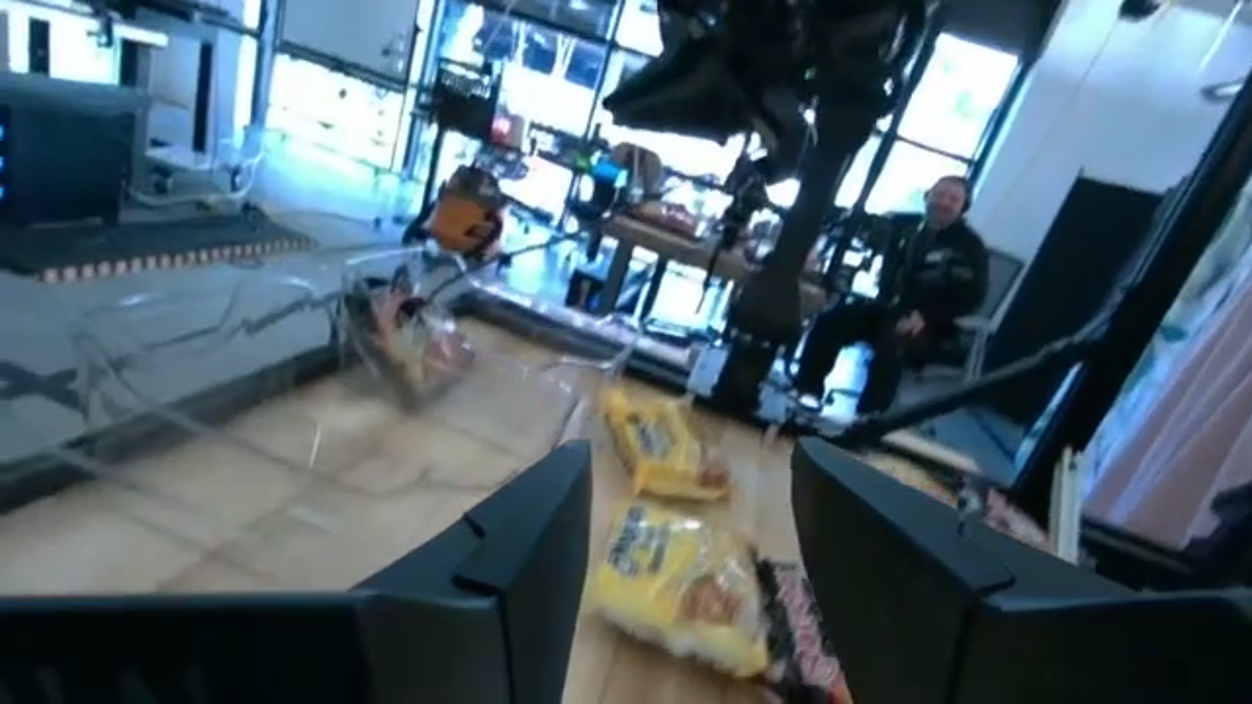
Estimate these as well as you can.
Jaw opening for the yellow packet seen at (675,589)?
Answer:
10.1 cm
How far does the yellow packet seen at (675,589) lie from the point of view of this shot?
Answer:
38.0 cm
